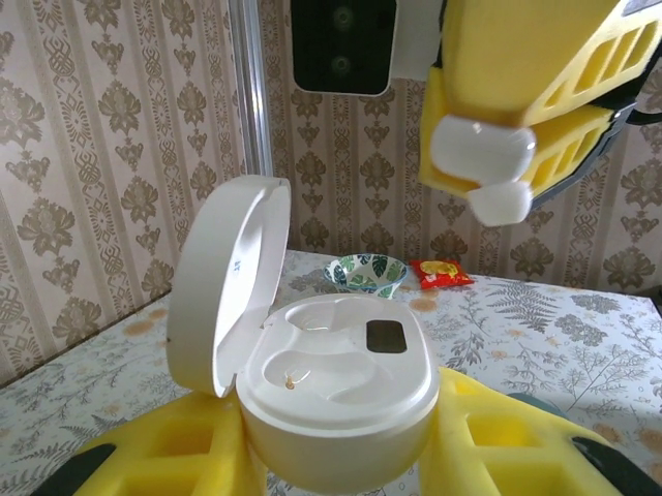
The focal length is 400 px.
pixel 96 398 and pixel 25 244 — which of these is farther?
pixel 25 244

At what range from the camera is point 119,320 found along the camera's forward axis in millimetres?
606

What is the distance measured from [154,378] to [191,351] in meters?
0.46

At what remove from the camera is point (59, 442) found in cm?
37.9

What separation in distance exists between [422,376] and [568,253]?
700 millimetres

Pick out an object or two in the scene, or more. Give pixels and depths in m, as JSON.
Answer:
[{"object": "open case", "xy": [341, 388], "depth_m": 0.072}]

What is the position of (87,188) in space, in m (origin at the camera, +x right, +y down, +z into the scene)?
(-0.335, -0.081, 0.541)

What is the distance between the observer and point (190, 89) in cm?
68.4

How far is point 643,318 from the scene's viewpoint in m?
0.54

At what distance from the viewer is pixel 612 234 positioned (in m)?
0.63

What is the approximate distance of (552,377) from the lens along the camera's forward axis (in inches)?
17.19

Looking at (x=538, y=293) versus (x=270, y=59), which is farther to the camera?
(x=270, y=59)

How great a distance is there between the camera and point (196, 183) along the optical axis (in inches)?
28.33

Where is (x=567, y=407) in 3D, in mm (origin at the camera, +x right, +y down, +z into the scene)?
(230, 157, 394)

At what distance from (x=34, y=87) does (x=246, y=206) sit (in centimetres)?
55.6

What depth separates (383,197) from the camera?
2.534ft

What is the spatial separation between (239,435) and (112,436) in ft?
0.07

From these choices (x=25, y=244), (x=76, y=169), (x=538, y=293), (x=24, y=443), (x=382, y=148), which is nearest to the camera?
(x=24, y=443)
